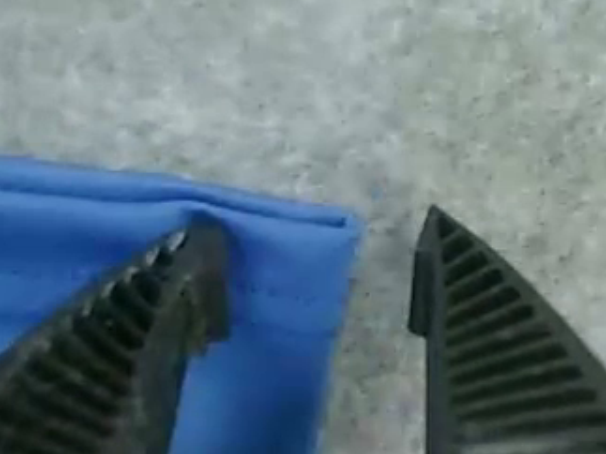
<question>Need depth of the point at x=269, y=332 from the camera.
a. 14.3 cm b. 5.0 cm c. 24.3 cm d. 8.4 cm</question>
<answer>a.</answer>
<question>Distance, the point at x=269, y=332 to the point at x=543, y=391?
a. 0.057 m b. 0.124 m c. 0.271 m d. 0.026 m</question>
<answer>a.</answer>
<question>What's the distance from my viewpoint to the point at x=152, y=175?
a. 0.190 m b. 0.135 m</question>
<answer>b.</answer>
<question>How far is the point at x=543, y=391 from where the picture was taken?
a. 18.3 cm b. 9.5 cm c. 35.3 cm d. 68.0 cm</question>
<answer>b.</answer>
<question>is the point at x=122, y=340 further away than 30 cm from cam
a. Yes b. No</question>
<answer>b.</answer>
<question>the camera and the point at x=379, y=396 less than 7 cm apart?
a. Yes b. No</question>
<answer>b.</answer>
